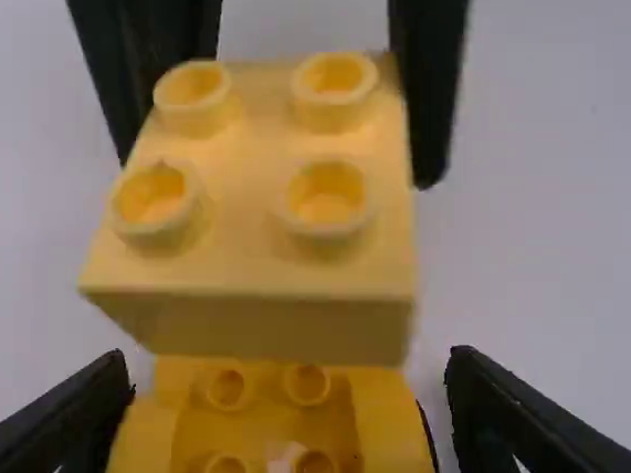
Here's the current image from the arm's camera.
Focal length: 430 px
- I'm teleoperating. How do I nudge the gripper in its own frame to get to the pale yellow block at (256, 189)?
- left 0.1 in, then up 2.1 in, then back 1.0 in
